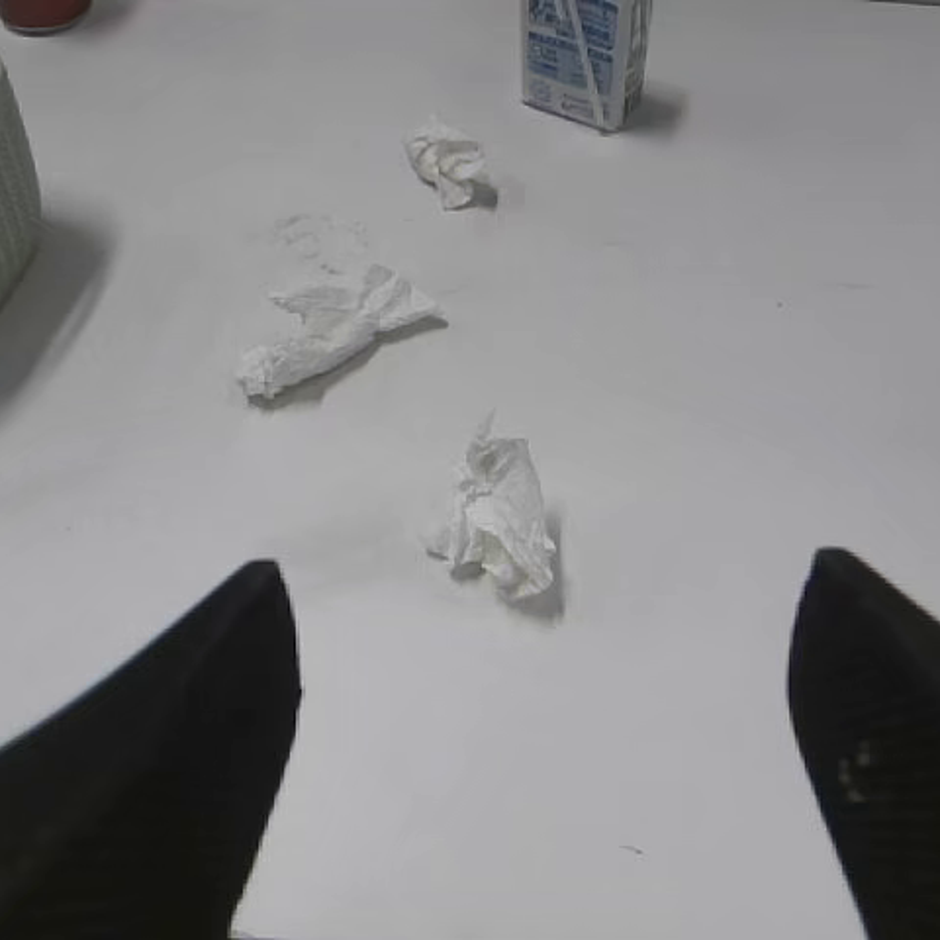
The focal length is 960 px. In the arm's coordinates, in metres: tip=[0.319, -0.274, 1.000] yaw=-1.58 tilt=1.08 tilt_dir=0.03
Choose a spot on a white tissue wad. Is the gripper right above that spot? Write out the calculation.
White tissue wad: at (345, 314)
Going straight down, the gripper lands at: (594, 936)
Error right in the image ≈ -0.096 m
Error up in the image ≈ 0.241 m
Image right, in the arm's axes = (cos(yaw), sin(yaw)) = (cos(-1.58), sin(-1.58)) = (-0.009, -1.000)
Image up, in the arm's axes = (-sin(yaw), cos(yaw)) = (1.000, -0.009)
Move = error right · image right + error up · image up = -0.096 · (-0.009, -1.000) + 0.241 · (1.000, -0.009) = (0.242, 0.094) m
Target = tip + move = (0.319, -0.274) + (0.242, 0.094) = (0.561, -0.180) m
Distance to move = √(0.242² + 0.094²) = 0.260 m
Lined up (within 0.02 m)? 0.260 ≥ 0.02, so no
